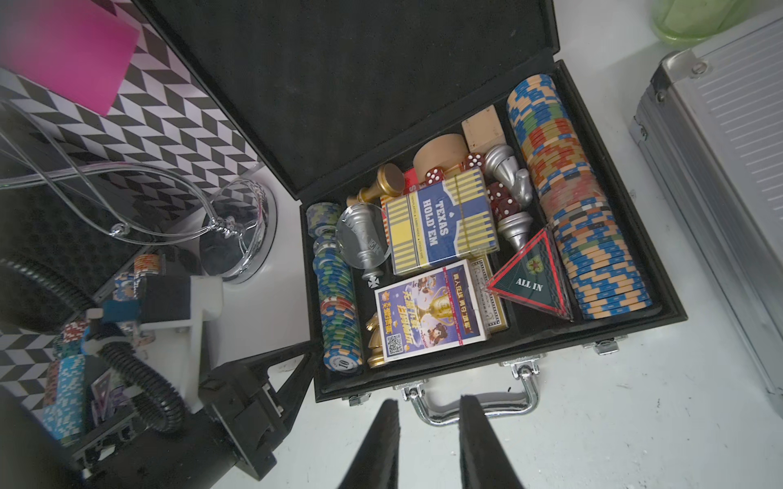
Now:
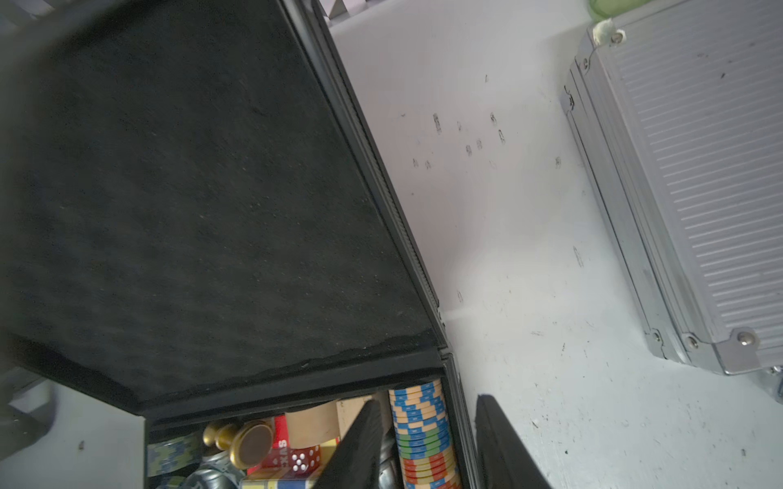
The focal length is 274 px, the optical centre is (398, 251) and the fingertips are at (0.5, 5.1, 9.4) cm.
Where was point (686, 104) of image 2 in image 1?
out of view
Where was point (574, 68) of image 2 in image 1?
[647, 100]
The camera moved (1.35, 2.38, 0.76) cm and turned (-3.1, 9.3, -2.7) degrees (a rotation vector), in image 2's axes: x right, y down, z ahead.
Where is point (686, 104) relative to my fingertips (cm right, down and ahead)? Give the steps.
In image 1: out of view, so can't triangulate
Estimated depth ≈ 14.9 cm
Right of the camera ≈ 15.7 cm
Down from the camera ≈ -7.5 cm
From the fingertips = (right, down, depth) - fingertips = (15.7, -7.5, 14.9) - (0.5, 5.1, 9.4) = (15.2, -12.6, 5.5) cm
Between the fingers? no
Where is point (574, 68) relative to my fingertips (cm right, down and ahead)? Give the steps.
In image 1: (647, 100)
Lens distortion: small, but non-square pixels can throw off triangulation
Estimated depth ≈ 20.4 cm
Right of the camera ≈ 13.1 cm
Down from the camera ≈ -12.8 cm
From the fingertips = (right, down, depth) - fingertips = (13.1, -12.8, 20.4) - (0.5, 5.1, 9.4) = (12.6, -17.9, 11.0) cm
Between the fingers? no
